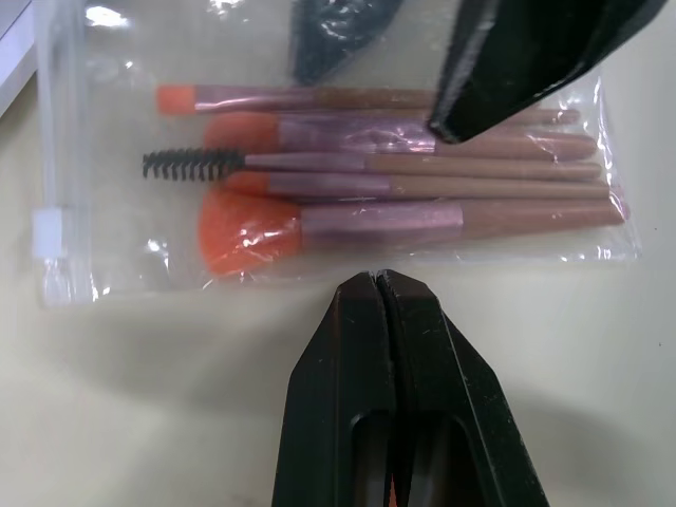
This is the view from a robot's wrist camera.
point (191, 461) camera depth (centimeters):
9.1
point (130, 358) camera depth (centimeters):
9.6
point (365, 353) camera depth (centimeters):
6.3
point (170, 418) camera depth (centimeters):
9.4
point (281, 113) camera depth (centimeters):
10.2
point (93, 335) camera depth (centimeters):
9.7
